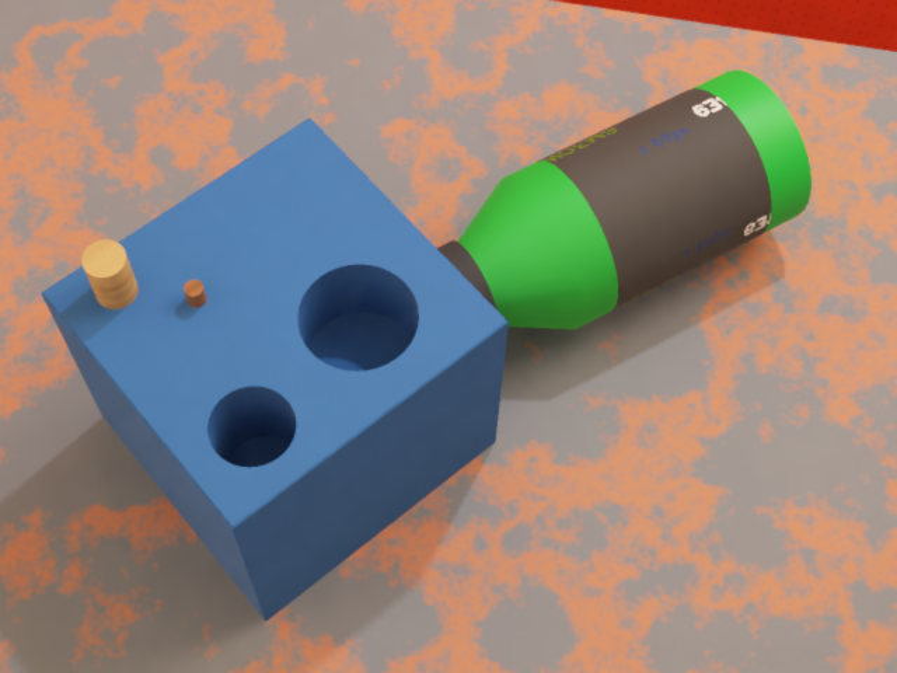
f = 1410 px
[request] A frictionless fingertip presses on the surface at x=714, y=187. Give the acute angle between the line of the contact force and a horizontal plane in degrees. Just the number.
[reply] 53
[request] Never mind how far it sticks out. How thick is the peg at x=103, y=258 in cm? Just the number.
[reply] 1
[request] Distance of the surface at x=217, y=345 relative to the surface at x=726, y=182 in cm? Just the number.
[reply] 16
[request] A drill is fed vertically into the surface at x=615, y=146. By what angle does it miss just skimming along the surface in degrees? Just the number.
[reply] 68
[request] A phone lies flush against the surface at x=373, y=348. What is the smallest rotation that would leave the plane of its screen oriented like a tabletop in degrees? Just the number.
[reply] 0
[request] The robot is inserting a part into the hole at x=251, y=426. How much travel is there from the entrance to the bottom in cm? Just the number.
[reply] 3
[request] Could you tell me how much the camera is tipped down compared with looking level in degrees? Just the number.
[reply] 63
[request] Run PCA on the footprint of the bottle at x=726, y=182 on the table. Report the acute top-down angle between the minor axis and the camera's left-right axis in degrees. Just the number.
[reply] 59
